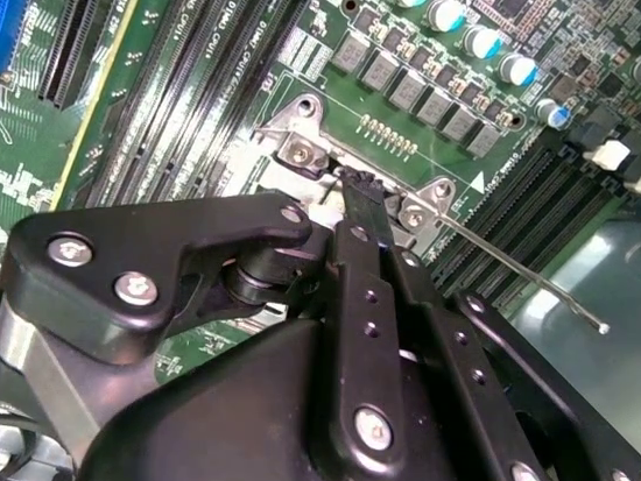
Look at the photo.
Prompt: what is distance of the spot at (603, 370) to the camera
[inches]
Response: 6.0 in

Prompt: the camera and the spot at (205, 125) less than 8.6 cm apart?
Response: no

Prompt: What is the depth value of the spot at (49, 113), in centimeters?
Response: 14.4 cm

